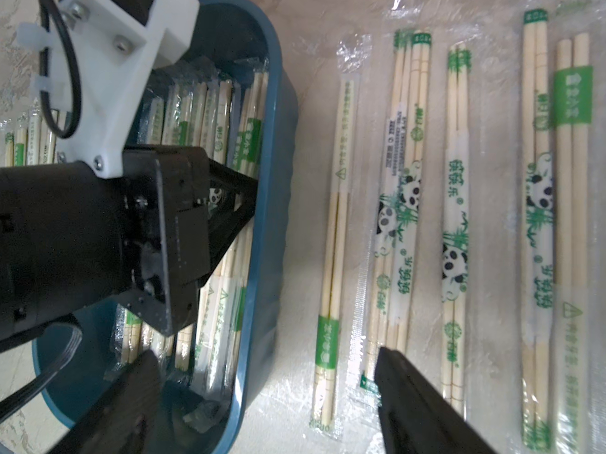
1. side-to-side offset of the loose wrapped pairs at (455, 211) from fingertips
Just about 100 mm right.
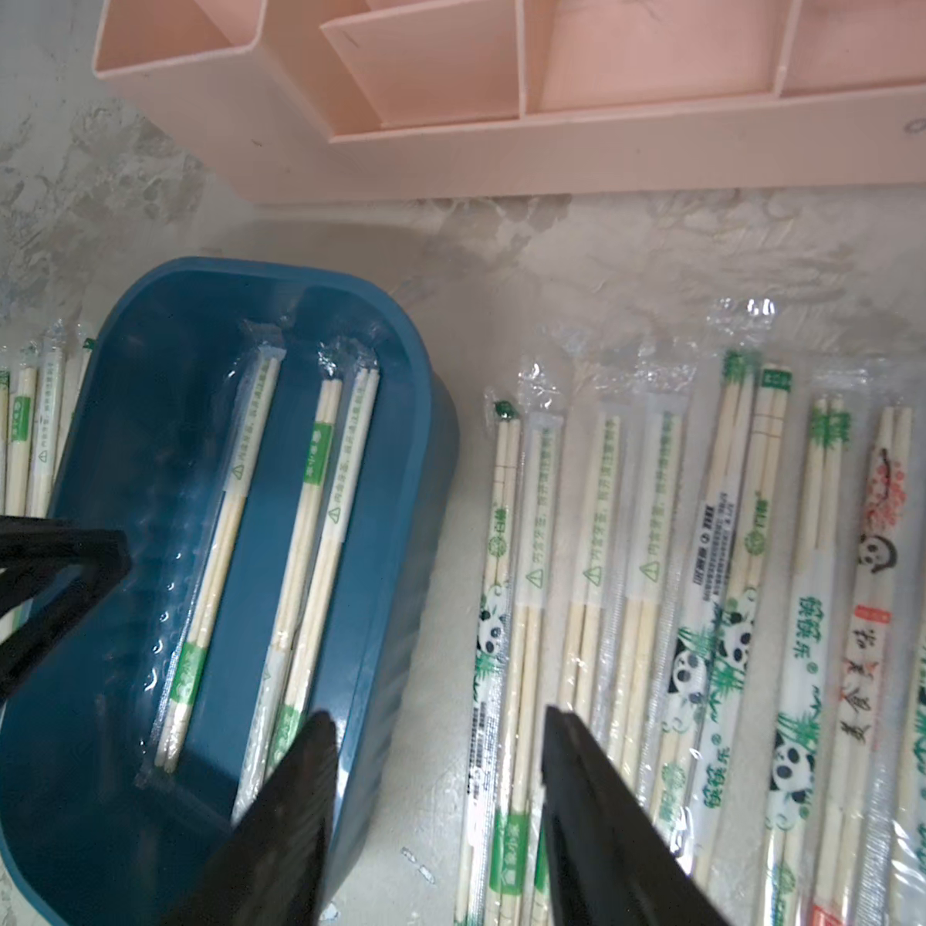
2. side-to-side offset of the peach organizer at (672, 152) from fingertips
Just about 81 mm right.
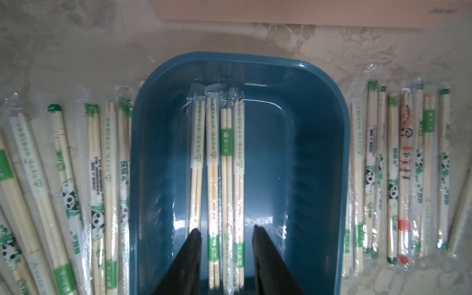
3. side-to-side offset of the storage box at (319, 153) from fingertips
Just about 84 mm right.
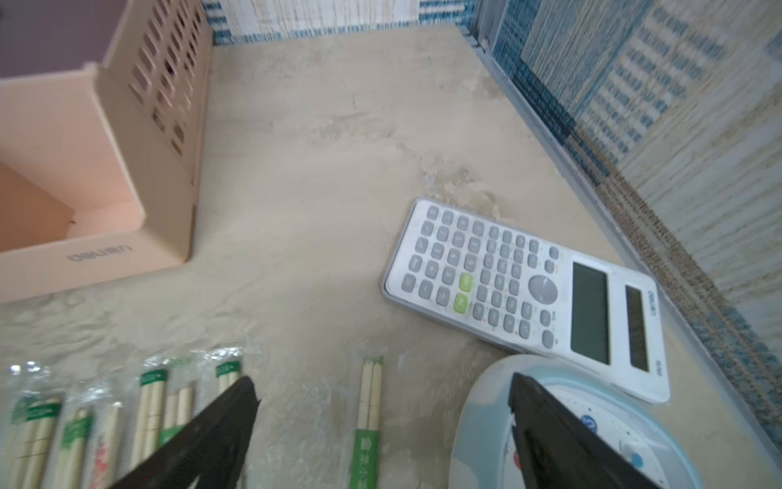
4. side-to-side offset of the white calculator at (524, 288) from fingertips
Just about 92 mm right.
